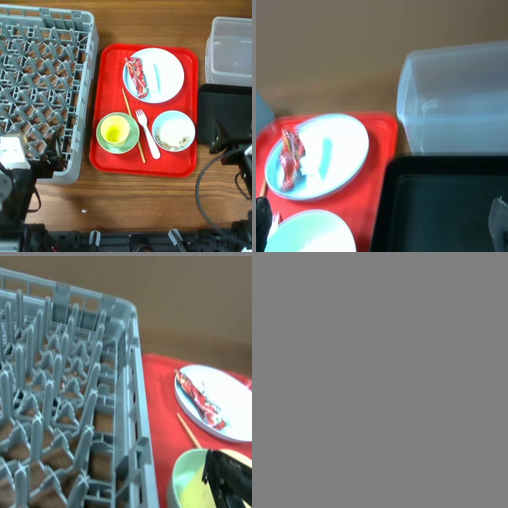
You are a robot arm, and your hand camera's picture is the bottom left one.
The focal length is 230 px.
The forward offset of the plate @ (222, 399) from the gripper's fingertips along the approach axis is 0.324 meters.
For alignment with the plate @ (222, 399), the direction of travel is right.
